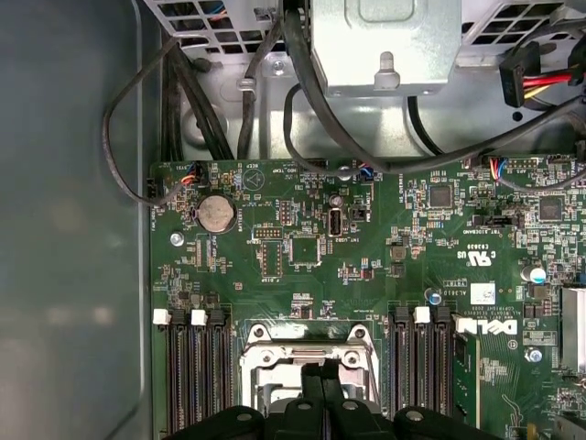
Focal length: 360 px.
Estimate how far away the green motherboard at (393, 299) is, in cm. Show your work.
Real size ≈ 22.6 cm
Edges: (152, 299), (579, 300)
Size in pixels = √((579 − 152)² + (300 − 299)²) = 427 px
Depth = focal length × real size ÷ size in pixels = 360 × 22.6 ÷ 427 = 19.1 cm
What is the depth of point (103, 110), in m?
0.17
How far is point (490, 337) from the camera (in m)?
0.20
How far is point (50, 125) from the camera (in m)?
0.13
